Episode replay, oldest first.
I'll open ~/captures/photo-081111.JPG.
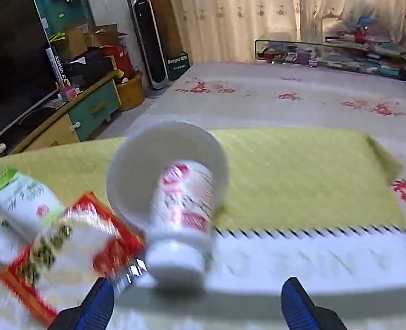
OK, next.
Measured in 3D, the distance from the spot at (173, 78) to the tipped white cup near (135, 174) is two hundred thirty-nine centimetres.
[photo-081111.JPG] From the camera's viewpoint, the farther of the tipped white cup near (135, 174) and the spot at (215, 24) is the spot at (215, 24).
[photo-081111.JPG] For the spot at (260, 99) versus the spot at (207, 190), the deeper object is the spot at (260, 99).
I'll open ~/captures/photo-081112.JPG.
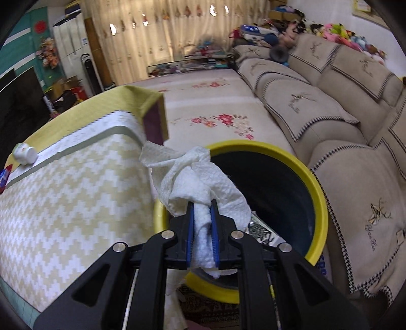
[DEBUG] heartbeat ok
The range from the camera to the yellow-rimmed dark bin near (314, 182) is eighteen centimetres.
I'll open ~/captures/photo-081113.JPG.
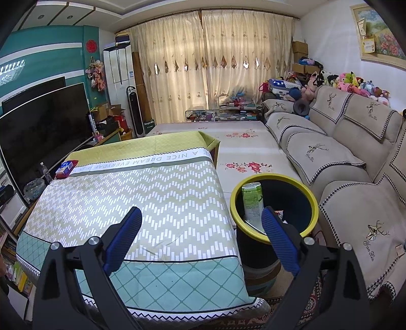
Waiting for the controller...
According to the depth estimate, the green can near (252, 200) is thirty-six centimetres from the camera.
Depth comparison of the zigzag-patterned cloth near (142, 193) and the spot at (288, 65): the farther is the spot at (288, 65).
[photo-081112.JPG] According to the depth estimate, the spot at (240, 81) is one hundred fifty-eight centimetres from the camera.
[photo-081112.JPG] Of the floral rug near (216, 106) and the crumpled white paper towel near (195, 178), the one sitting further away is the floral rug.
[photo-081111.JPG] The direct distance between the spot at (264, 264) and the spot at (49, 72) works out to two hundred five centimetres.
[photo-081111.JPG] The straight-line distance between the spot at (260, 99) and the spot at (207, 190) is one hundred fifty centimetres.
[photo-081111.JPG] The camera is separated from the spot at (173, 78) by two hundred forty-five centimetres.
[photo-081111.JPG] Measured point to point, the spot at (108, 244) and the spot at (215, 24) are two hundred sixty-four centimetres apart.
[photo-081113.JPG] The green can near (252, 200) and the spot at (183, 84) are two hundred eighty centimetres apart.
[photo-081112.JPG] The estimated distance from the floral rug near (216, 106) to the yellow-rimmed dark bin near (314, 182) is one hundred fifteen centimetres.
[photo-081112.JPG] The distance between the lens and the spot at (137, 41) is one hundred seventy-seven centimetres.
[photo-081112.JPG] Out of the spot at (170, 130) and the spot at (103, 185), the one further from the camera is the spot at (170, 130).
